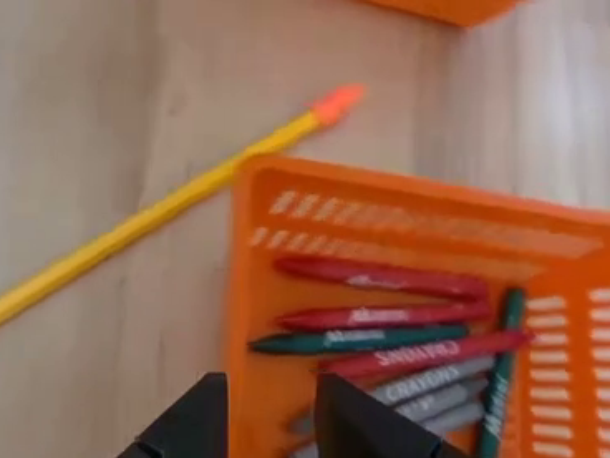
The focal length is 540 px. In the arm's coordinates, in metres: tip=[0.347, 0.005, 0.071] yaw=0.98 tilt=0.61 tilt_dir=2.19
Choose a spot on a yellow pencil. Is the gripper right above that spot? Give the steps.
Yellow pencil: at (327, 110)
Going straight down, the gripper lands at: (200, 404)
Offset right in the picture ≈ 0.045 m
Offset up in the picture ≈ 0.112 m
Picture right, in the arm's axes = (cos(yaw), sin(yaw)) = (cos(0.98), sin(0.98)) = (0.557, 0.830)
Picture up, in the arm's axes = (-sin(yaw), cos(yaw)) = (-0.830, 0.557)
Move = offset right * picture right + offset up * picture up = 0.045 * (0.557, 0.830) + 0.112 * (-0.830, 0.557) = (-0.068, 0.100) m
New position = tip + move = (0.347, 0.005) + (-0.068, 0.100) = (0.279, 0.105) m
Length of the move = sqrt((-0.068)^2 + 0.100^2) = 0.121 m
Lined up (within 0.02 m)? 0.121 >= 0.02, so no
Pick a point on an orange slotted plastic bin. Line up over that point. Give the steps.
Orange slotted plastic bin: at (597, 437)
Going straight down, the gripper lands at: (200, 404)
Offset right in the picture ≈ 0.139 m
Offset up in the picture ≈ -0.010 m
Picture right, in the arm's axes = (cos(yaw), sin(yaw)) = (cos(0.98), sin(0.98)) = (0.557, 0.830)
Picture up, in the arm's axes = (-sin(yaw), cos(yaw)) = (-0.830, 0.557)
Move = offset right * picture right + offset up * picture up = 0.139 * (0.557, 0.830) + (-0.010) * (-0.830, 0.557) = (0.086, 0.110) m
New position = tip + move = (0.347, 0.005) + (0.086, 0.110) = (0.433, 0.115) m
Length of the move = sqrt(0.086^2 + 0.110^2) = 0.140 m
Lined up before the move (within 0.02 m)? 0.140 >= 0.02, so no
